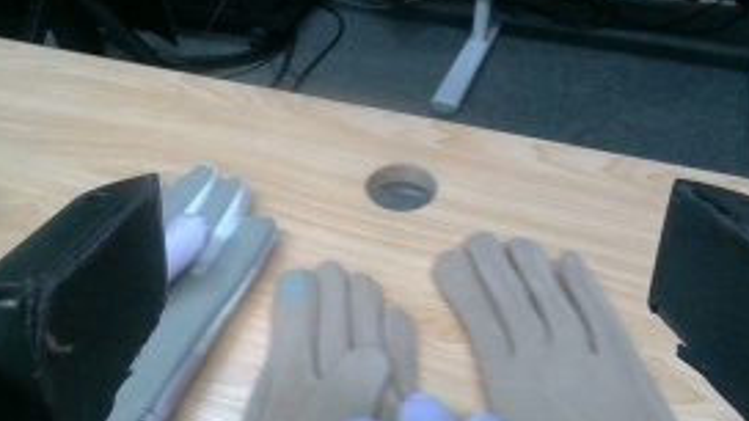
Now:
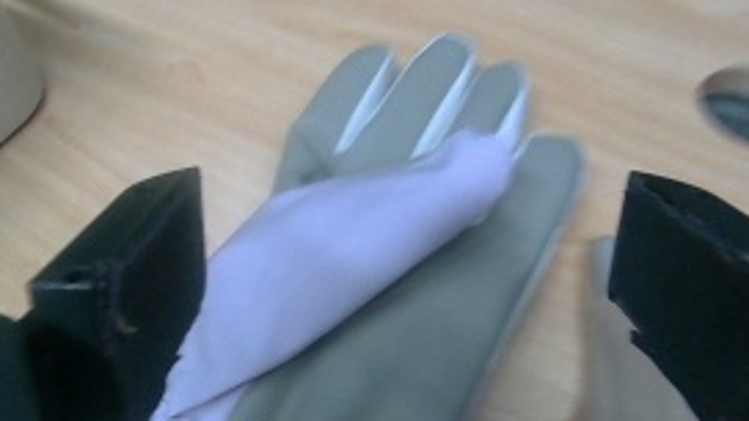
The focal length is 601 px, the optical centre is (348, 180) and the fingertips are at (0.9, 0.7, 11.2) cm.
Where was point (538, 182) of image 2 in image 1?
[240, 244]
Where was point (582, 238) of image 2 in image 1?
[276, 276]
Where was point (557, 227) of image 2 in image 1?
[251, 269]
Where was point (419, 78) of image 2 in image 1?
[177, 192]
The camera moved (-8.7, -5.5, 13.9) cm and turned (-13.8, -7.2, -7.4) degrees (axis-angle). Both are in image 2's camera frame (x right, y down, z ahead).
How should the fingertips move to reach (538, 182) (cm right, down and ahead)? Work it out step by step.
Same point in image 1: (240, 244)
Lens distortion: small
Corrected for the turn = (240, 244) rotated by (13.8, 7.2, 7.4) degrees = (318, 89)
Parallax in x = 318 - 538 = -220 px
Pixels from centre = 318 - 348 = -30 px
Depth = (focal length · move right - pixels from centre · move ahead) / parallax = (601 · (-8.7) - (-30) · 13.9) / (-220) = (-5228.7 - (-417)) / (-220) = -4811.7 / (-220) = 21.9 cm
Right of the camera = (x - centre x) · depth / focal length = (538 - 348) · 21.9 / 601 = 6.9 cm
Down from the camera = (y - centre y) · depth / focal length = (182 - 180) · 21.9 / 601 = 0.1 cm
Offset = (right, down, depth) - fingertips = (6.9, 0.1, 21.9) - (0.9, 0.7, 11.2) = (6.0, -0.6, 10.7) cm
Between the fingers? no
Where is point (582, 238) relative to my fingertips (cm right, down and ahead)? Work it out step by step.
Same point in image 1: (276, 276)
Lens distortion: small
Corrected for the turn = (276, 276) rotated by (13.8, 7.2, 7.4) degrees = (350, 125)
Parallax in x = 350 - 582 = -232 px
Pixels from centre = 350 - 348 = 2 px
Depth = (focal length · move right - pixels from centre · move ahead) / parallax = (601 · (-8.7) - 2 · 13.9) / (-232) = (-5228.7 - 27.8) / (-232) = -5256.5 / (-232) = 22.7 cm
Right of the camera = (x - centre x) · depth / focal length = (582 - 348) · 22.7 / 601 = 8.8 cm
Down from the camera = (y - centre y) · depth / focal length = (238 - 180) · 22.7 / 601 = 2.2 cm
Offset = (right, down, depth) - fingertips = (8.8, 2.2, 22.7) - (0.9, 0.7, 11.2) = (7.9, 1.5, 11.5) cm
Between the fingers? no
